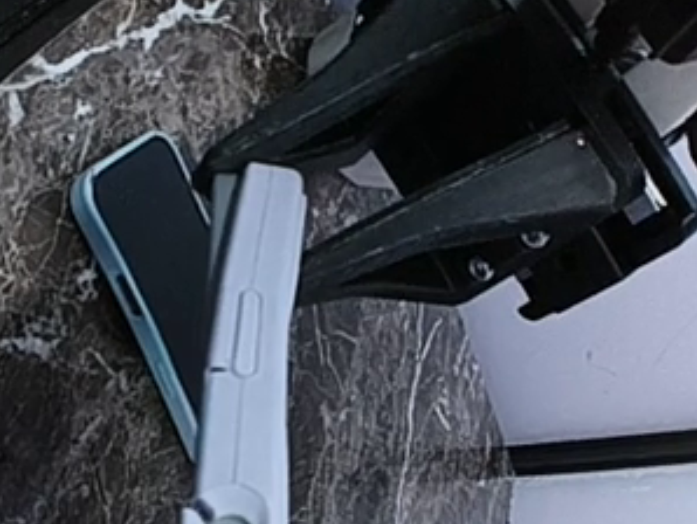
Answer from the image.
| closer to viewer the point at (440,326) vs the point at (653,450) | point at (440,326) |
| point-to-point distance the point at (440,326)–the point at (426,221) (cm) | 58 |
| more distant: the point at (578,272) or the point at (281,447) | point at (578,272) |
| nearer to lens (the point at (183,408) / the point at (569,405)) | point at (183,408) |
| distance from camera to the point at (426,221) (cm) | 16 |
